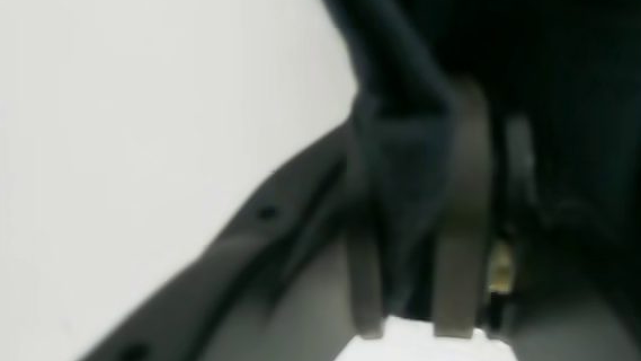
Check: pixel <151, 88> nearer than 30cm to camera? yes
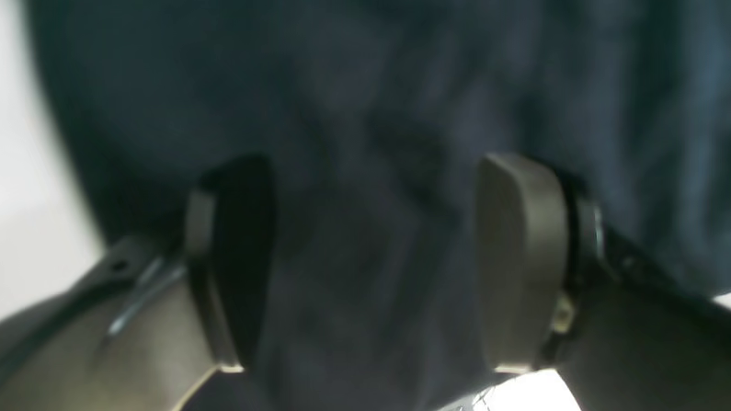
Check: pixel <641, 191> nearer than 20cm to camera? yes
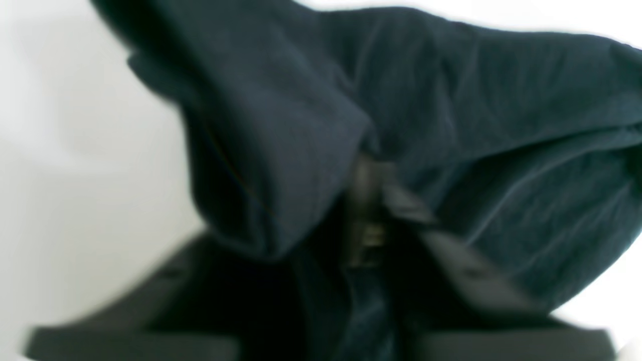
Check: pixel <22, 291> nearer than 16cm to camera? yes
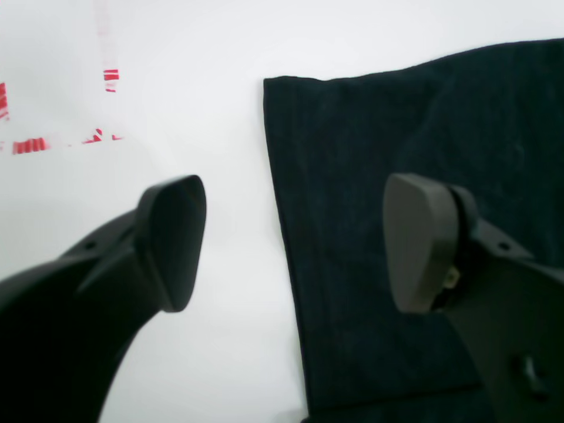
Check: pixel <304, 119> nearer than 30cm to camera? yes
